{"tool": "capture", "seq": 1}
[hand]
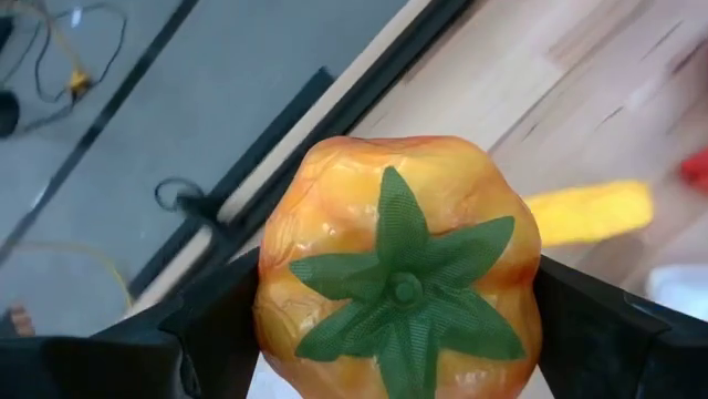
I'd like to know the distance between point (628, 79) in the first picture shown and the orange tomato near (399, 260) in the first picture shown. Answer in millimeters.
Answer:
275
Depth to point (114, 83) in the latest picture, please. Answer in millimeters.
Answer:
1572
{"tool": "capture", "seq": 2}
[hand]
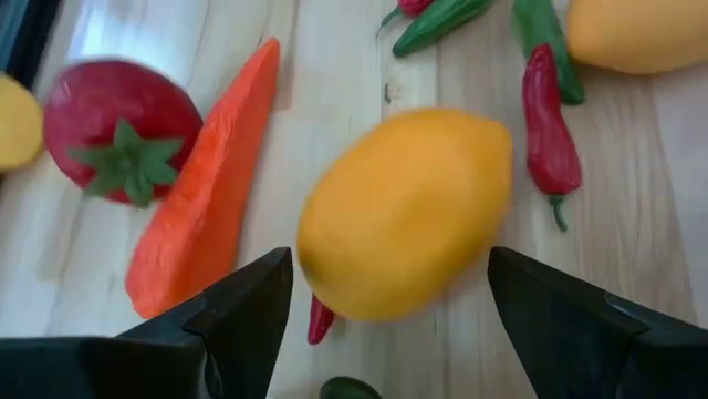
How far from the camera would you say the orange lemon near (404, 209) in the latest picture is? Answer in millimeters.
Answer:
103
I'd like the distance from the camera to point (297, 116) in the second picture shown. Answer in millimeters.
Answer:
184
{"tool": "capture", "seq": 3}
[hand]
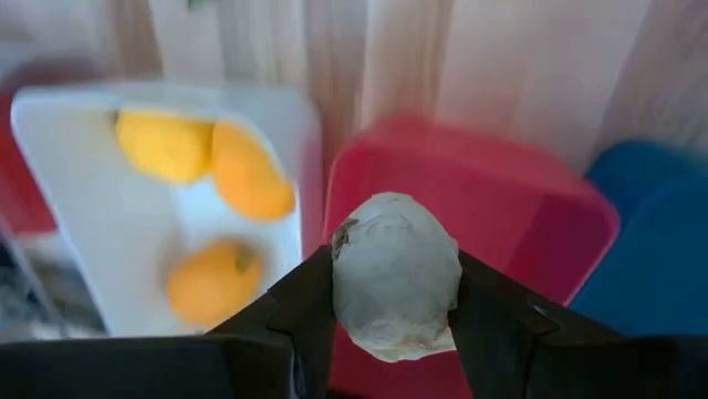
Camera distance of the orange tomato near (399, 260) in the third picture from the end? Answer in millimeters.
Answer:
76
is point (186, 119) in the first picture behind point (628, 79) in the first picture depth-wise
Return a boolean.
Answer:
True
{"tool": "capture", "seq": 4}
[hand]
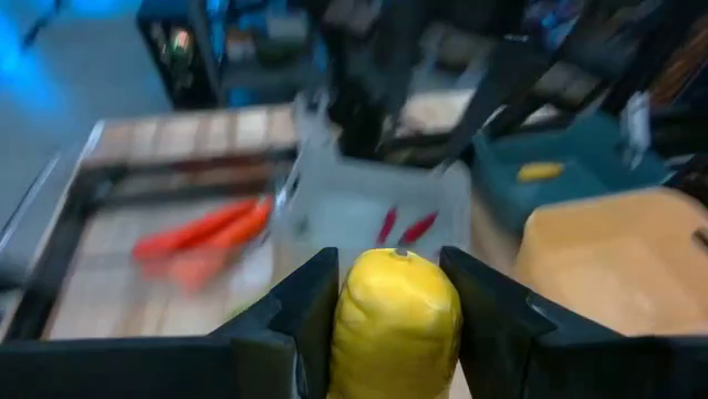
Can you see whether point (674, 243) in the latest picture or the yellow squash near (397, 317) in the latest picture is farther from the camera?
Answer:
point (674, 243) in the latest picture
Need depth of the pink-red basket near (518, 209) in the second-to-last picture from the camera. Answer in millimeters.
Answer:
226
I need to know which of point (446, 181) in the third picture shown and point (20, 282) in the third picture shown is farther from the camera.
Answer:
point (20, 282) in the third picture shown
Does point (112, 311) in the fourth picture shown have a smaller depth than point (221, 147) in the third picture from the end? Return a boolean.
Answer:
False
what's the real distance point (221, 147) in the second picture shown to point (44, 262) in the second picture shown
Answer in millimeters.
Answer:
163
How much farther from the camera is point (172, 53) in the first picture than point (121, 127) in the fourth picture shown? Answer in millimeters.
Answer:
923
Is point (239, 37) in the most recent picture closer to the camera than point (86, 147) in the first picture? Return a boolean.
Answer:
False
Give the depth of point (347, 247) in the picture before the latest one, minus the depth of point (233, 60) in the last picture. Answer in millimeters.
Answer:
-1839
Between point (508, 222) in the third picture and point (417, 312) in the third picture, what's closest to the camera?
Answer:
point (417, 312) in the third picture
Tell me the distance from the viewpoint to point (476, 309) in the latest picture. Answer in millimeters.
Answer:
79
